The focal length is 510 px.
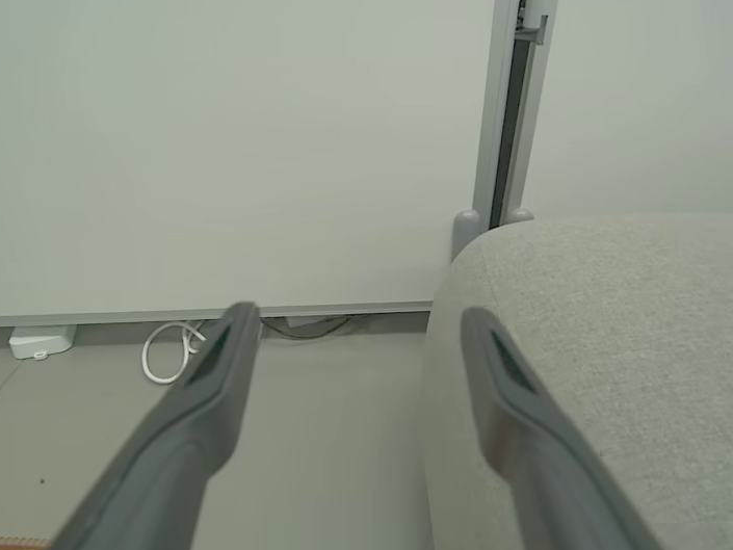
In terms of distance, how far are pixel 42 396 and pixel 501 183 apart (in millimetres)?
769

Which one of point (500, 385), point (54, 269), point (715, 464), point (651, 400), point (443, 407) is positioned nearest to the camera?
point (500, 385)

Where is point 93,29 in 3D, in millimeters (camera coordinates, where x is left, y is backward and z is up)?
(331, -612, 297)

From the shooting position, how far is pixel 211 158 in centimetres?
70.0

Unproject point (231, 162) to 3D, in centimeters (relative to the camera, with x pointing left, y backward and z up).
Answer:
(18.8, -70.5, 15.5)

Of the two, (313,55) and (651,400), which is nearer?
(651,400)

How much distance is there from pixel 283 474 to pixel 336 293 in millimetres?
296

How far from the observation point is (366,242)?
779 millimetres

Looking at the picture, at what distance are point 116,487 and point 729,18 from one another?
2.714ft

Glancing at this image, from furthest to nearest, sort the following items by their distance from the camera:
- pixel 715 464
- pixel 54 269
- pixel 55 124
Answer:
pixel 54 269, pixel 55 124, pixel 715 464

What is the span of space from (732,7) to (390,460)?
2.358ft

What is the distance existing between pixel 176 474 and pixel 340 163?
2.197 feet

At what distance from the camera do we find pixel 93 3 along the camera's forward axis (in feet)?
1.960

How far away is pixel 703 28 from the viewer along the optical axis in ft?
2.096

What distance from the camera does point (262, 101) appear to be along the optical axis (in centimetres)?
66.5

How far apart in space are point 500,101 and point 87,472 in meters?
0.731

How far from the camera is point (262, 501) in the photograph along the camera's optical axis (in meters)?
0.608

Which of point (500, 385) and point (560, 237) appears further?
point (560, 237)

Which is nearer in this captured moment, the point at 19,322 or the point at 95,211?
the point at 95,211

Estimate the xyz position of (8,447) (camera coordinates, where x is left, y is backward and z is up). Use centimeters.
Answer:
(49.6, -67.6, -23.9)

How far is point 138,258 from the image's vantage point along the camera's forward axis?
77.2 centimetres

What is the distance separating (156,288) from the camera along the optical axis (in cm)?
80.1

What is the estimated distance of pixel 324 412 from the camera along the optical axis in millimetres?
736
